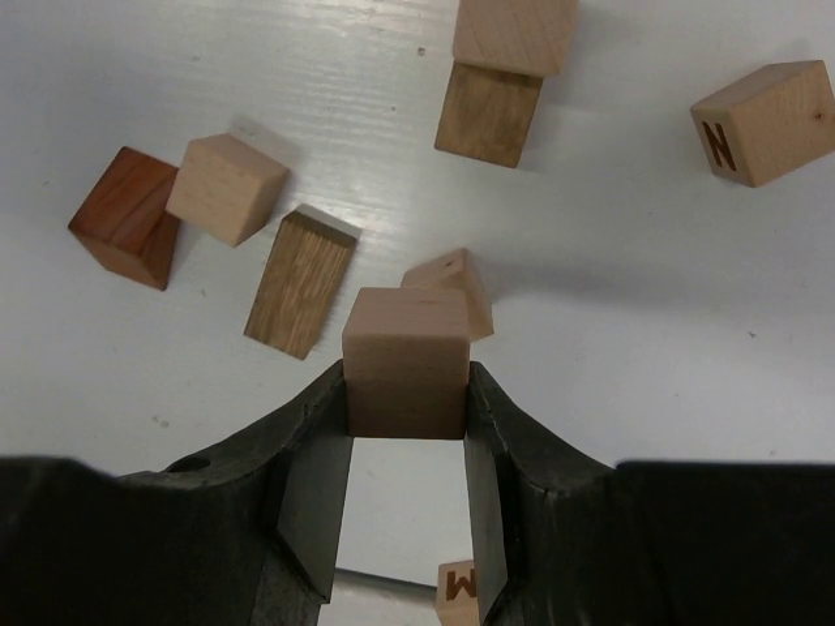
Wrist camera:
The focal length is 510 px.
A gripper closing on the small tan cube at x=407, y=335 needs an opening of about 0.030 meters.
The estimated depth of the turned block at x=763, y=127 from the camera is 0.164 meters.
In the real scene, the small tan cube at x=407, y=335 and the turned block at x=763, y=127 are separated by 0.138 meters, point to point.
